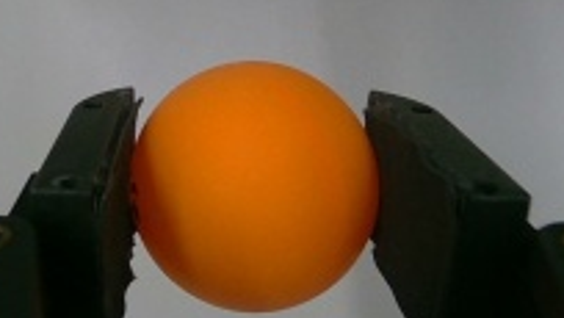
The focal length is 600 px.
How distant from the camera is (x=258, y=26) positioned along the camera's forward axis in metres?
0.309

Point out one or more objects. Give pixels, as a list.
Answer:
- orange ball (255, 183)

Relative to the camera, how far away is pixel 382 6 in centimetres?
32.1

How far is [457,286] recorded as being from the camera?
7.8 centimetres

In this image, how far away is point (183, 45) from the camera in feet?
0.990

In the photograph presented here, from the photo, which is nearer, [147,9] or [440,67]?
[147,9]

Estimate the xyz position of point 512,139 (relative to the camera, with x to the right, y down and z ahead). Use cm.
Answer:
(11.5, -1.1, 32.7)

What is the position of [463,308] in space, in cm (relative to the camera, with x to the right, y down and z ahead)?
(2.1, 1.8, 7.9)

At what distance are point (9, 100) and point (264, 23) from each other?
136 millimetres

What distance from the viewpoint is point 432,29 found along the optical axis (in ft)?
1.067

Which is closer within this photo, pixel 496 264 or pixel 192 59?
pixel 496 264

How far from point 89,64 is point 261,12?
0.093 meters

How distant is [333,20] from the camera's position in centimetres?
31.6

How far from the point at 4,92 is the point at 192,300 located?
138mm

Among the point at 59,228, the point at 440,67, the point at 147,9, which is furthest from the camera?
the point at 440,67

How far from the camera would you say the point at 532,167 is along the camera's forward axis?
1.075 feet

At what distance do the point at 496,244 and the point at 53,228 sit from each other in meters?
0.051

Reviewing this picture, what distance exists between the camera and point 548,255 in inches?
2.75
